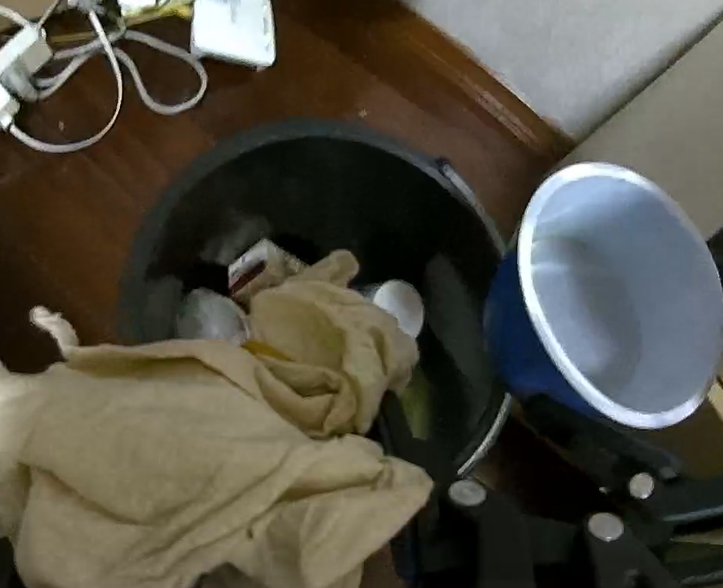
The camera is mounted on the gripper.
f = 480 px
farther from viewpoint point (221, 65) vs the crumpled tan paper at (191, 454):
Point (221, 65)
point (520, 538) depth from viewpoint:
3 in
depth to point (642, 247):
6 in
